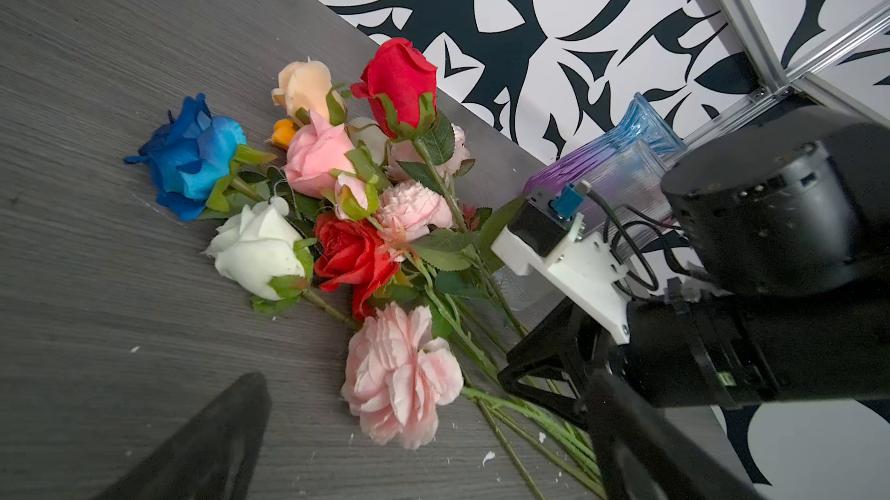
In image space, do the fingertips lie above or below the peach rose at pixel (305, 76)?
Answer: below
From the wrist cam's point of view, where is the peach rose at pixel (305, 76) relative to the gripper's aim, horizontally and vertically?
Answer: left: 8.7 centimetres; up: 5.3 centimetres
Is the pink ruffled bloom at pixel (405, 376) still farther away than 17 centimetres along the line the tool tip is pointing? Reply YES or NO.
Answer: NO
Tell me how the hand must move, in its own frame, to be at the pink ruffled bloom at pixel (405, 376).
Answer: left: 0.8 centimetres; down: 8.6 centimetres; forward: 7.2 centimetres
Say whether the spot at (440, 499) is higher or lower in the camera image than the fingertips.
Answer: lower
